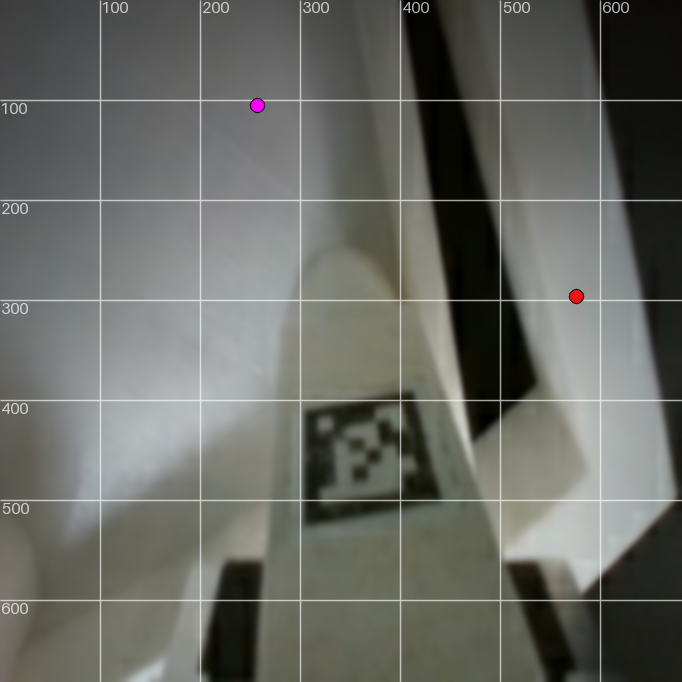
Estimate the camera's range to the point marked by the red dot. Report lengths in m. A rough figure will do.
approximately 0.11m
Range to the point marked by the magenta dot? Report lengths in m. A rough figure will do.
approximately 0.11m
